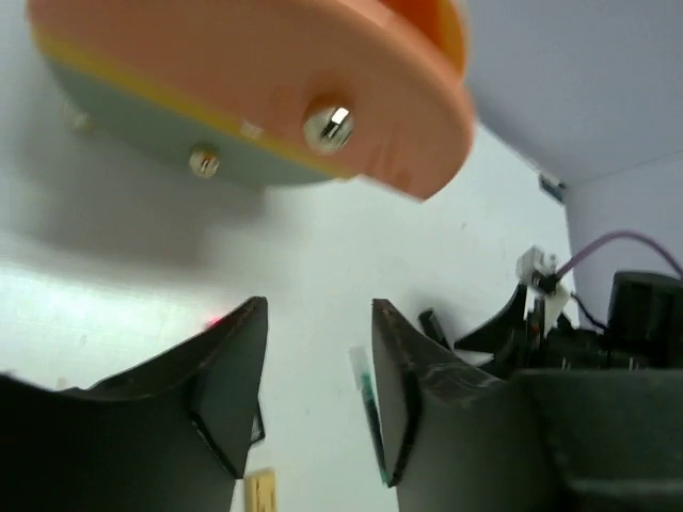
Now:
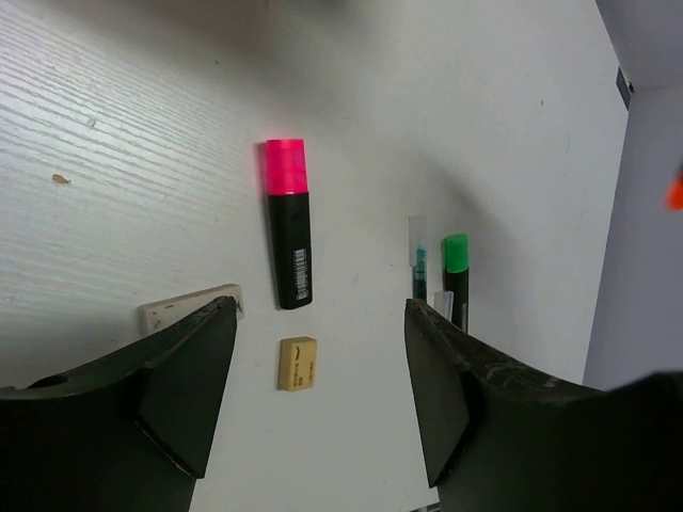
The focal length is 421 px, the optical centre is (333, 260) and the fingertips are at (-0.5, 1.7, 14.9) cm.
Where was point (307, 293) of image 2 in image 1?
[260, 430]
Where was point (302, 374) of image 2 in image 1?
[264, 502]
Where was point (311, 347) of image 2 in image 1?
[268, 476]
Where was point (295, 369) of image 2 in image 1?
[256, 497]
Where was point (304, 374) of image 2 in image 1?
[266, 502]
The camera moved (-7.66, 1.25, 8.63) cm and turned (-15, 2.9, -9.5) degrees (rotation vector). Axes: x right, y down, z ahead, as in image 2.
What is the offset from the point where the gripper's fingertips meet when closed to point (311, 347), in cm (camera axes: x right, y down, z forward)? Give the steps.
Match in image 1: (268, 476)
Lens distortion: small
Corrected for the turn = (268, 476) rotated by (15, -2.9, 9.5) degrees = (229, 339)
Disparity in x = 229 - 311 = -82 px
Pixels from centre = 229 - 333 = -104 px
Depth = (focal length * move right - pixels from centre * move ahead) / disparity = (421 * (-7.66) - (-104) * 8.63) / (-82) = (-3224.86 - (-897.52)) / (-82) = -2327.34 / (-82) = 28.4 cm
Right of the camera = (x - centre x) * depth / focal length = (311 - 333) * 28.4 / 421 = -1.5 cm
Down from the camera = (y - centre y) * depth / focal length = (347 - 260) * 28.4 / 421 = 5.9 cm
From the fingertips = (right, down, depth) - fingertips = (-1.5, 5.9, 28.4) - (-0.5, 1.7, 14.9) = (-1.0, 4.2, 13.5) cm
Would the fingertips close on that exact spot? no
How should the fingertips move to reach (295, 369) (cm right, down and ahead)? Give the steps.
Match in image 1: (256, 497)
Lens distortion: small
Corrected for the turn = (256, 497) rotated by (15, -2.9, 9.5) degrees = (216, 355)
Disparity in x = 216 - 295 = -79 px
Pixels from centre = 216 - 333 = -117 px
Depth = (focal length * move right - pixels from centre * move ahead) / disparity = (421 * (-7.66) - (-117) * 8.63) / (-79) = (-3224.86 - (-1009.71)) / (-79) = -2215.15 / (-79) = 28.0 cm
Right of the camera = (x - centre x) * depth / focal length = (295 - 333) * 28.0 / 421 = -2.5 cm
Down from the camera = (y - centre y) * depth / focal length = (369 - 260) * 28.0 / 421 = 7.2 cm
From the fingertips = (right, down, depth) - fingertips = (-2.5, 7.2, 28.0) - (-0.5, 1.7, 14.9) = (-2.0, 5.5, 13.1) cm
Would the fingertips close on that exact spot? no
